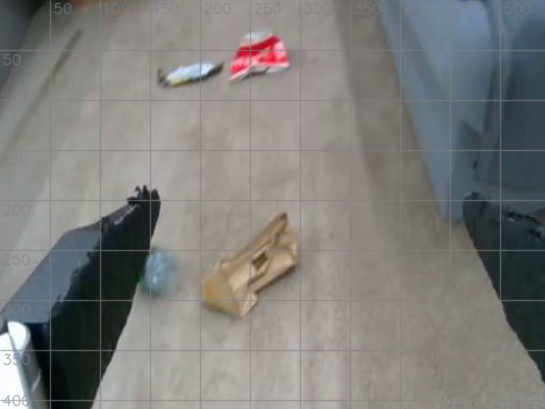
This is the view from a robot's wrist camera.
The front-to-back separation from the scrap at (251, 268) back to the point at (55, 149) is 39 centimetres.
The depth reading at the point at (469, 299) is 56 centimetres.
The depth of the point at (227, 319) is 62 centimetres.
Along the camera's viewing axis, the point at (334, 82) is 94 centimetres out.
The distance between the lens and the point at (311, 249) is 67 centimetres.
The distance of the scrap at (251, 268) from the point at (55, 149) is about 71 centimetres.
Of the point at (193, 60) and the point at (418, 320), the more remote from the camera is the point at (193, 60).
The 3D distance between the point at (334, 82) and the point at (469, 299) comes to 53 centimetres.
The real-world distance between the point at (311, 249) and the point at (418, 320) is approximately 20 centimetres.
